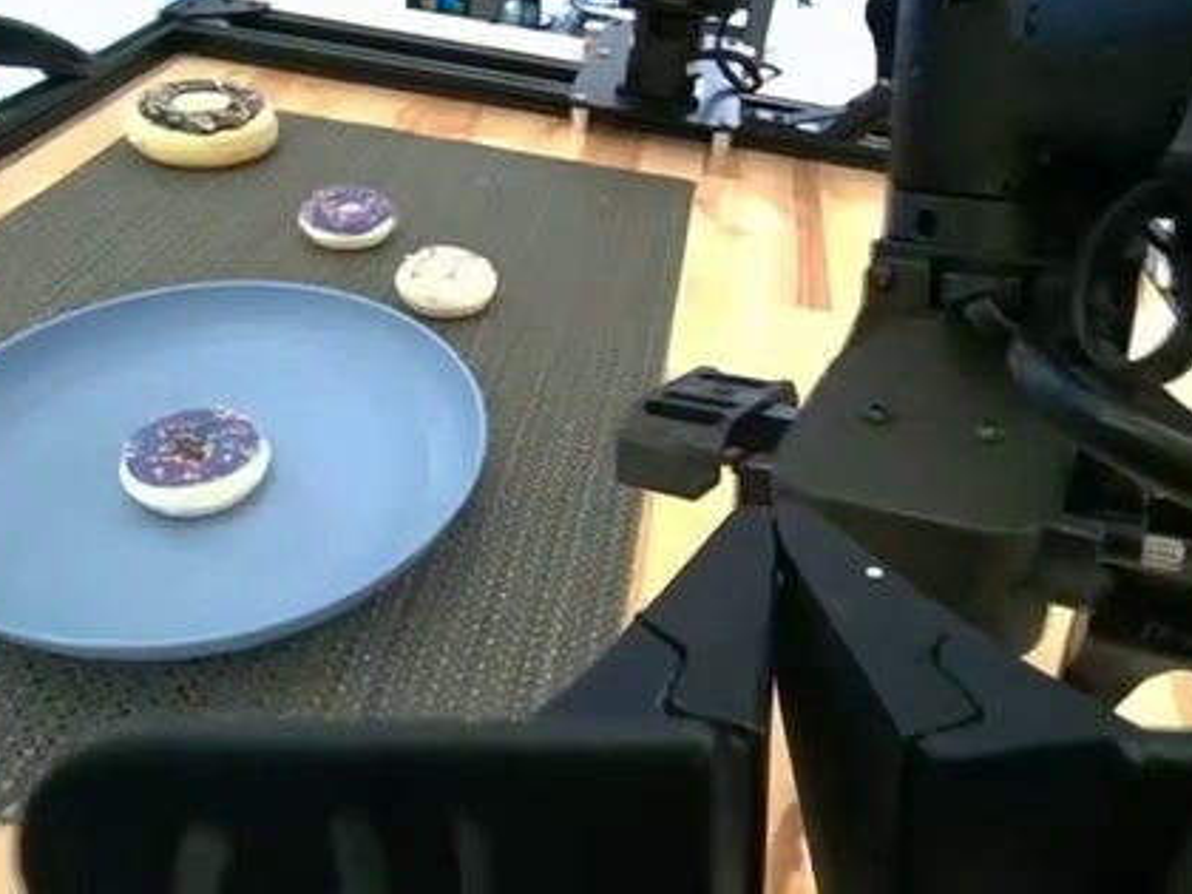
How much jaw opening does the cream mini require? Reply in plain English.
Around 0.054 meters across.
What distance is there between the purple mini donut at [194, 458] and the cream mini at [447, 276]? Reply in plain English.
I'd say 0.183 meters.
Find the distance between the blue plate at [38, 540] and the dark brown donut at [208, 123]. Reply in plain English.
0.355 meters
